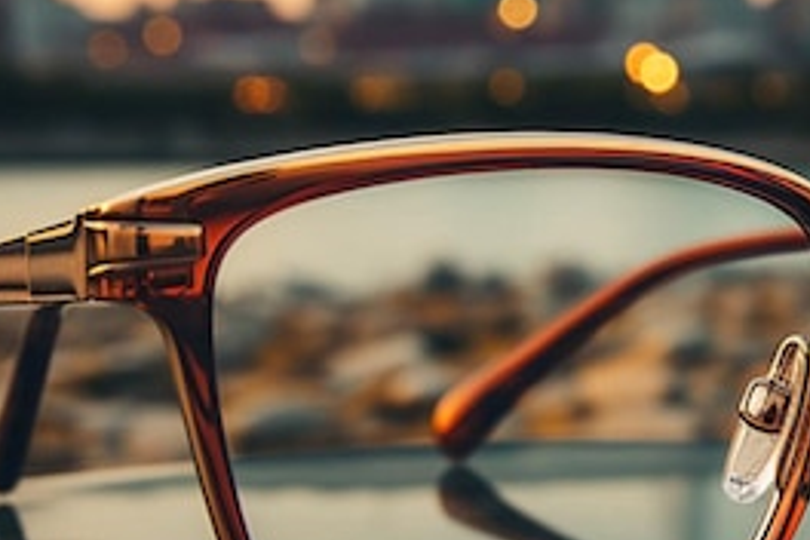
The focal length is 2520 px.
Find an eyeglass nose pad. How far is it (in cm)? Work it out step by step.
Position in the image: (765, 421)
Opposite edges: (737, 501), (796, 335)
Size in the image = √((796 − 737)² + (501 − 335)²) = 176 px
Actual size ≈ 1.6 cm
Depth = focal length × actual size / size in the image = 2520 × 1.6 / 176 = 22.9 cm
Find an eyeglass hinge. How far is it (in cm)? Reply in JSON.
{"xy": [136, 250], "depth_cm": 20.9}
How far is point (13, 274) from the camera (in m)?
0.220
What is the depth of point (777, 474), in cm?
22.9
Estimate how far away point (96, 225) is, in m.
0.210
